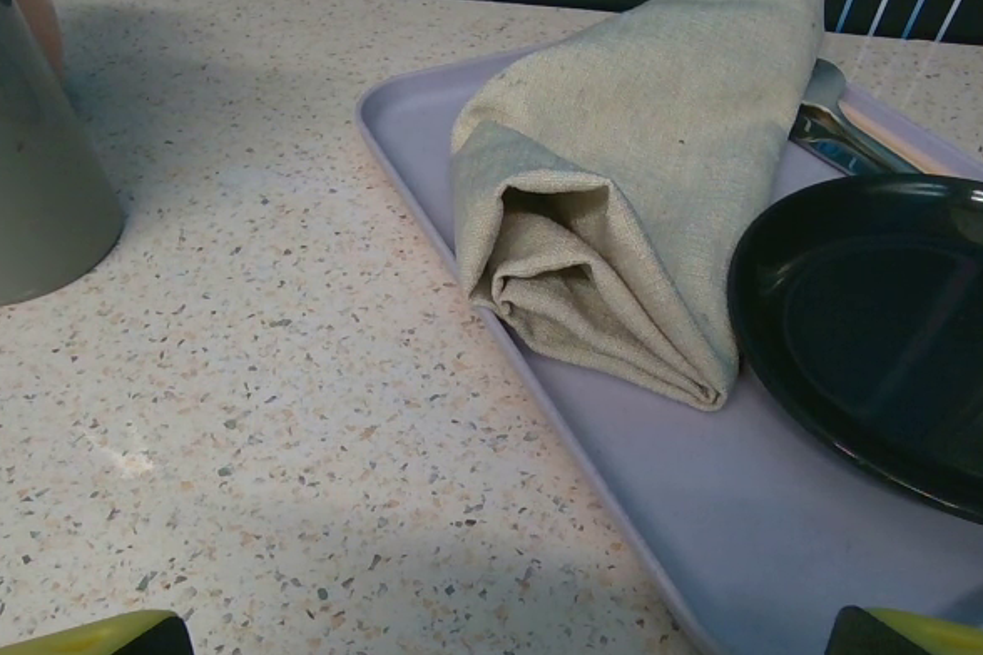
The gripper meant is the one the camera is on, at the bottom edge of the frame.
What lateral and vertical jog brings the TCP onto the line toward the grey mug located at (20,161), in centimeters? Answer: 15.7 centimetres left and 4.9 centimetres up
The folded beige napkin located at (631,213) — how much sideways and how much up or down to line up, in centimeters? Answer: 3.5 centimetres right and 3.9 centimetres up
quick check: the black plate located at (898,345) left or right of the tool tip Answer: right
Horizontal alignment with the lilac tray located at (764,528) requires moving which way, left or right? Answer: right
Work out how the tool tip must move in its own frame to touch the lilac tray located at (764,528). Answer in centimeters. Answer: 7.1 centimetres right, 3.7 centimetres down and 7.6 centimetres forward
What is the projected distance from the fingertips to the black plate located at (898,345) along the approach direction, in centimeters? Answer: about 12.4 centimetres
